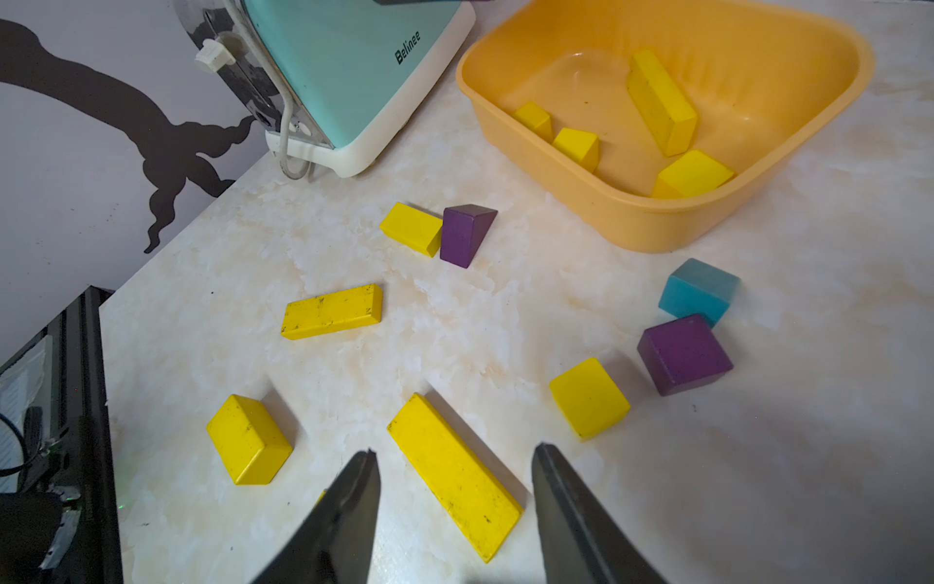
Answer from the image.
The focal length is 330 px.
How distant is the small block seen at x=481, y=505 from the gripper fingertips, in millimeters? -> From the fingertips, the distance to the small block seen at x=481, y=505 comes to 107 mm.
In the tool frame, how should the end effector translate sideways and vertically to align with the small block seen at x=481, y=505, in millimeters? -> The sideways and vertical offset from the gripper's axis to the small block seen at x=481, y=505 is 14 mm to the right and 95 mm down.
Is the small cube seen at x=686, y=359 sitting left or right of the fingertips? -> To reach the small cube seen at x=686, y=359, the hand has to go right.
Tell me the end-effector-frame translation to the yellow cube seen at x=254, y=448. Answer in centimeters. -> The fingertips will meet the yellow cube seen at x=254, y=448 after a gripper-frame move of 13.9 cm to the left, 10.9 cm down and 8.9 cm forward.
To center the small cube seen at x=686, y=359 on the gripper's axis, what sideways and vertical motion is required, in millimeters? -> Aligning the claw with the small cube seen at x=686, y=359 in the gripper frame takes 117 mm to the right and 21 mm down.
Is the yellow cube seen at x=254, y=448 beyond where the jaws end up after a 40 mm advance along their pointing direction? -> Yep.
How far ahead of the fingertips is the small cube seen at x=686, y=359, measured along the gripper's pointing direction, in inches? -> Depth-wise, along the approach, the small cube seen at x=686, y=359 lies in front of the fingers by 2.8 in.
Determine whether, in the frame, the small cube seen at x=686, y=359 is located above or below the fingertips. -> The small cube seen at x=686, y=359 appears above the fingertips in the frame.
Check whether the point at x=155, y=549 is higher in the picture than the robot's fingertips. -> Nope.
